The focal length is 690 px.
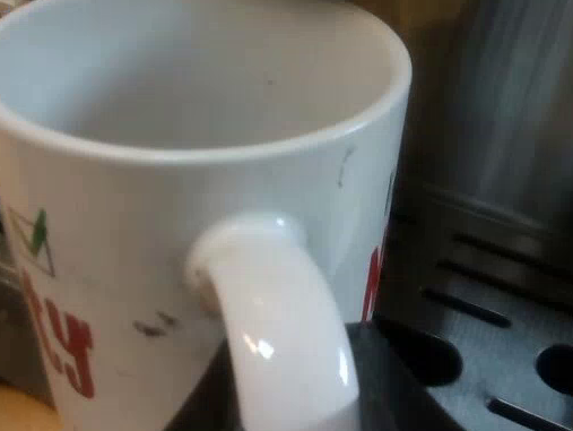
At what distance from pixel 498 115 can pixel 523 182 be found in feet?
0.088

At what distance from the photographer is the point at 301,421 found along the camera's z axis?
86 millimetres

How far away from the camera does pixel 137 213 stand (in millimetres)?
118

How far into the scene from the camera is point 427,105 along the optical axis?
24.9 cm

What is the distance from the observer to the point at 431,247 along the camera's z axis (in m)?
0.246

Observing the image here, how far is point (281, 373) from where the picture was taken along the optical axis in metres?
0.089

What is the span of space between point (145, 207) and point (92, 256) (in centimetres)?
1.9

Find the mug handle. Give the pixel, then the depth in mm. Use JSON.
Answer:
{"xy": [293, 343], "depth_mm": 91}

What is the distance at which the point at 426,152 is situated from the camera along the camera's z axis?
0.260m

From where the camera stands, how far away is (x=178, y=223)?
118 millimetres

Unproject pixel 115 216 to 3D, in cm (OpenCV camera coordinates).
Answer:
(-2.9, 0.0, 12.0)

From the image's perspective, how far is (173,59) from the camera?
18.3 centimetres

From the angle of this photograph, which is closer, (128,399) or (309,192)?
(309,192)

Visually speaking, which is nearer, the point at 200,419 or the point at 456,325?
the point at 200,419

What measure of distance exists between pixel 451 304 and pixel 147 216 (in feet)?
0.455

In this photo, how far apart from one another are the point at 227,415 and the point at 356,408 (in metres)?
0.017

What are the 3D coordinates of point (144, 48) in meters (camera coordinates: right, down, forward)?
(-0.036, -0.043, 0.179)

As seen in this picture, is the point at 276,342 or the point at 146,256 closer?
the point at 276,342
